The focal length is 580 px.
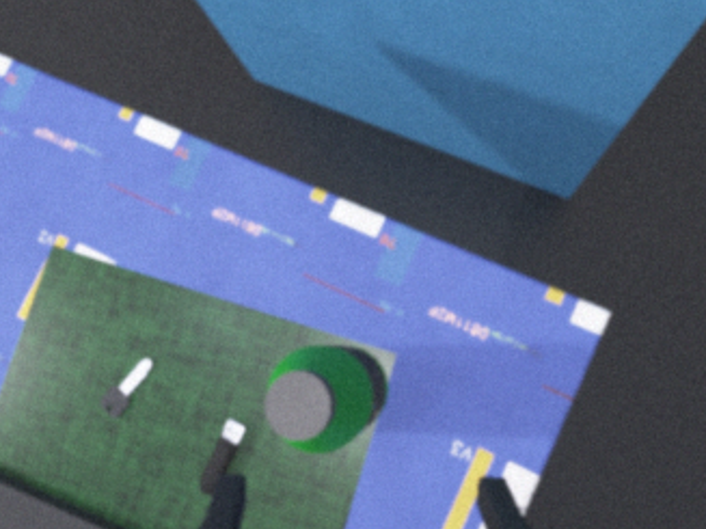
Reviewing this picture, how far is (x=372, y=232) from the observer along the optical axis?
390 millimetres

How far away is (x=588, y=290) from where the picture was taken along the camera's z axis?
46.19 inches

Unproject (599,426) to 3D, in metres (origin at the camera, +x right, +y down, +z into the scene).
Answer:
(0.472, 0.311, 1.135)

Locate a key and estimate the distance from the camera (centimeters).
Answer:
[121,391], 40.0 centimeters

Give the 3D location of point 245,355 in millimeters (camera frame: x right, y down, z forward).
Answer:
(-73, 61, 392)

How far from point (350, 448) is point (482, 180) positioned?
958 millimetres

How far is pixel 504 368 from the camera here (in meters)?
0.364

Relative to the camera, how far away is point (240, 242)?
1.328 ft

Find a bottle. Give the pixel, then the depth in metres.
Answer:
[314, 400], 0.255 metres

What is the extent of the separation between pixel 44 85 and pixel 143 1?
1.166m

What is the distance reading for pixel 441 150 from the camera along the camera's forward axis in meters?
1.261

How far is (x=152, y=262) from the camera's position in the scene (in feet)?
1.358

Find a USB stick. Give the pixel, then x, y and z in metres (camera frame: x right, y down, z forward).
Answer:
(221, 456), at (-0.085, 0.124, 0.374)

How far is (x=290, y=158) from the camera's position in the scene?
1.321 meters

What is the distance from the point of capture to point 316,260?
15.50 inches
